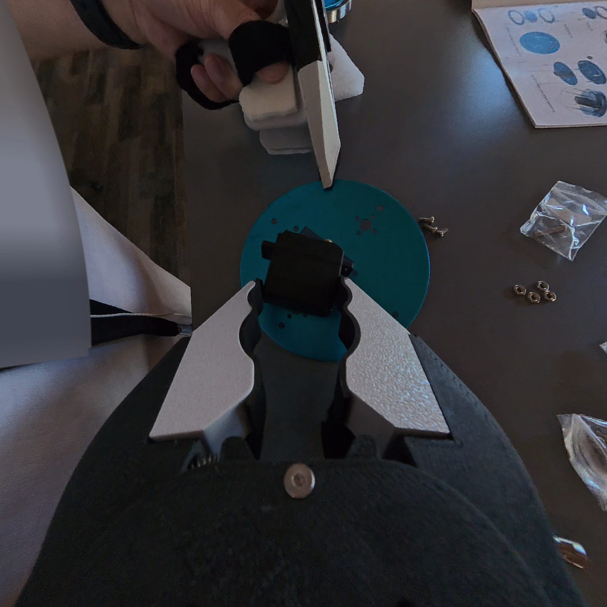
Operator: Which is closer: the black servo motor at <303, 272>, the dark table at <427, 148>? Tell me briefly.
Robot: Should be the black servo motor.
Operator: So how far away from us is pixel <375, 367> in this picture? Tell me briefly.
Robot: Looks like 80 mm.
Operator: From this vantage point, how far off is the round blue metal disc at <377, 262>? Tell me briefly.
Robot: The depth is 164 mm.
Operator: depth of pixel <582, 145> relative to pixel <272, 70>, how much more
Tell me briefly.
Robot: My estimate is 63 mm.
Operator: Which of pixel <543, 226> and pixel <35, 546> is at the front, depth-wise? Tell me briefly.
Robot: Pixel <35, 546> sits closer.
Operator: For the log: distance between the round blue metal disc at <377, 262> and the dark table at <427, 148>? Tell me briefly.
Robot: roughly 137 mm
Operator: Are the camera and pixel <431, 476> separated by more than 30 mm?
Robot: Yes
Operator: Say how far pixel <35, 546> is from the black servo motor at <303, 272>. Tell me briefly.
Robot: It's about 163 mm.
